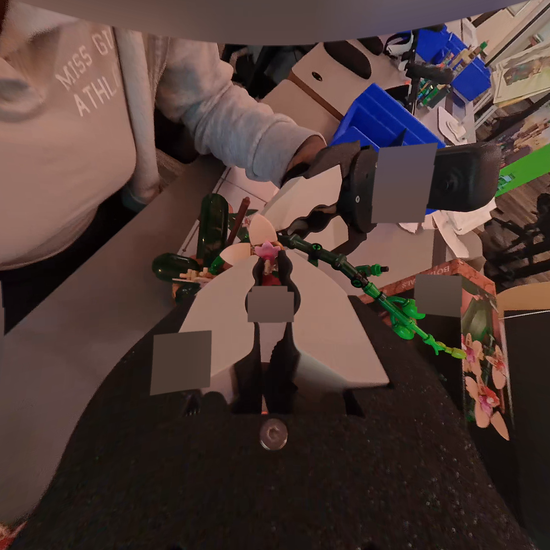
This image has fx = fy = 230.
Q1. Depth reading at the pink-and-white flower near [261, 238] (inches)? No need to be exact.
A1. 5 inches

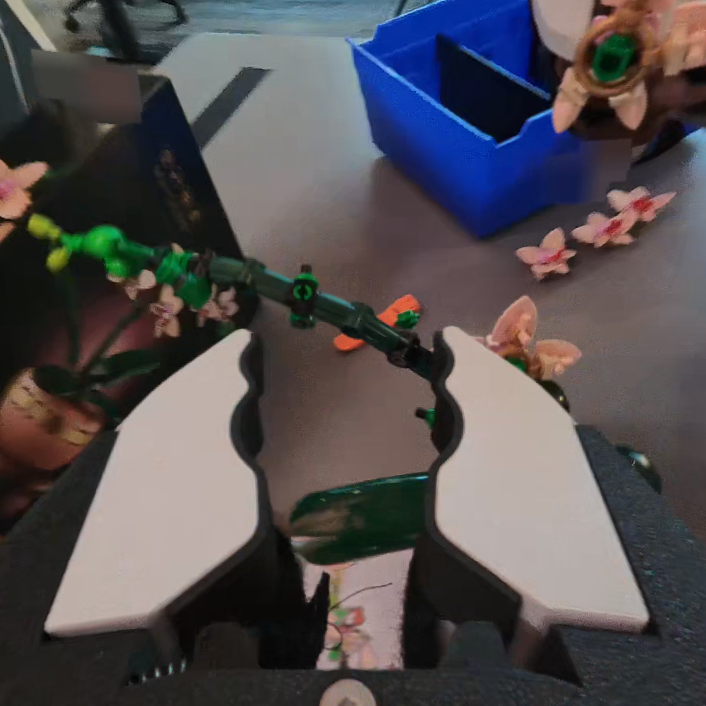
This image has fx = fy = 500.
Q2. Depth reading at the blue divided bin near [460, 135] (inches)? No need to be exact.
A2. 14 inches

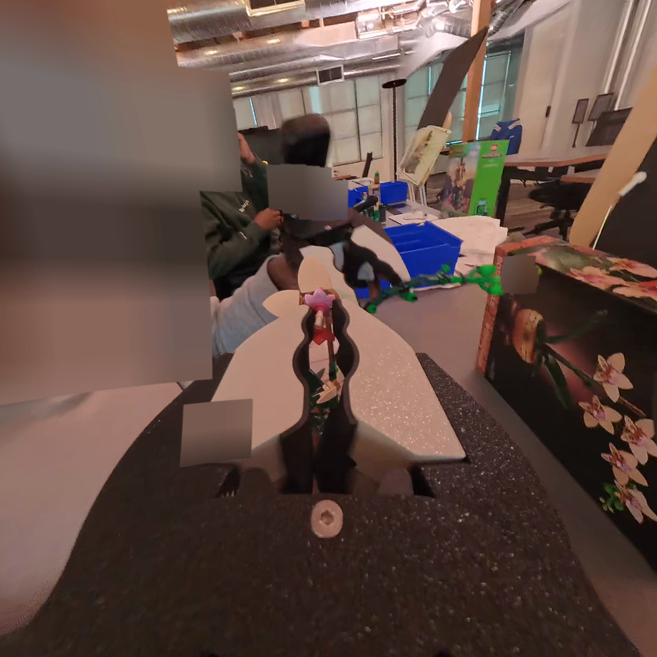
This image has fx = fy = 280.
Q3. Depth reading at the spot at [198, 51] (inches)? No need to be exact.
A3. 178 inches

